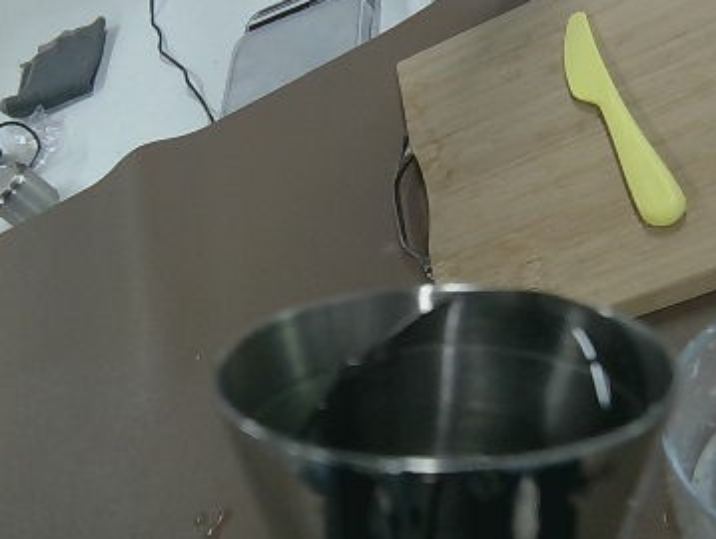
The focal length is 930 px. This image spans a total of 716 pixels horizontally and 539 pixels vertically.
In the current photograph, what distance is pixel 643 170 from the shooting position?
463 mm

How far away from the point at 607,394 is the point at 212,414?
1.335 ft

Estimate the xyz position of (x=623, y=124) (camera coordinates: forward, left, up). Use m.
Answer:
(0.487, -0.140, 0.076)

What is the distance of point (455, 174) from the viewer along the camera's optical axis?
0.536 meters

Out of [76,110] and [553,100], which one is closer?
[553,100]

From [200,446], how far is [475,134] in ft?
0.802

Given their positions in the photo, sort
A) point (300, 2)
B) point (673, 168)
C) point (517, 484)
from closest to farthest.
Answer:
point (517, 484)
point (673, 168)
point (300, 2)

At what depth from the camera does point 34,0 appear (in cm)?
125.8

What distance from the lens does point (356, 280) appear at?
0.555 m

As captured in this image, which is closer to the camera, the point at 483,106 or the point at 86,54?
the point at 483,106

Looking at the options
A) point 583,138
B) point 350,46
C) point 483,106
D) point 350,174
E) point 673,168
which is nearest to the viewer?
point 673,168

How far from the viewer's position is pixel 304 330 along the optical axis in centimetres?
18.2

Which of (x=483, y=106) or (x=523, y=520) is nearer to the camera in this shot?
(x=523, y=520)

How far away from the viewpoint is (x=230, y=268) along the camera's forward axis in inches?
24.28

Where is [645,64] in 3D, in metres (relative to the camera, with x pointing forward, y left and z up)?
(0.511, -0.159, 0.113)

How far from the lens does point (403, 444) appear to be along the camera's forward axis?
0.185m

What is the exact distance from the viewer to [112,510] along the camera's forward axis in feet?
1.815

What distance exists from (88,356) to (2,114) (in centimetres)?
59.0

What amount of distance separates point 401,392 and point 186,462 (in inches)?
15.17

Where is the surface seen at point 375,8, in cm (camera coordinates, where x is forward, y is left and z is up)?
(84.4, -1.6, 23.7)

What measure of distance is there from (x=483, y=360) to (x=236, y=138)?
0.526 meters

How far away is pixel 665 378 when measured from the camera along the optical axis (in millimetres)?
166

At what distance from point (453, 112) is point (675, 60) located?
0.431 ft
